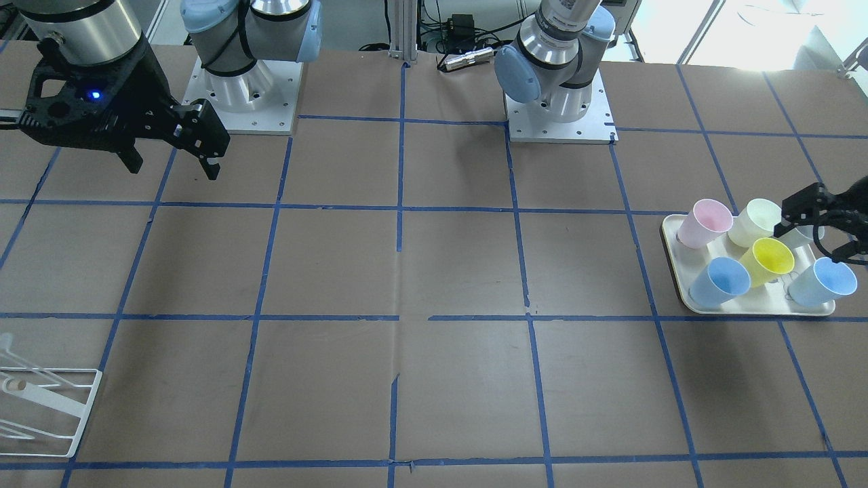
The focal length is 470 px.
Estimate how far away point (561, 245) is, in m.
0.946
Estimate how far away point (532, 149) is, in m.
1.071
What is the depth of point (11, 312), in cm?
82.3
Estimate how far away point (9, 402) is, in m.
0.747
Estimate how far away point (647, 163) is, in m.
1.059
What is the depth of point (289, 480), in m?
0.715
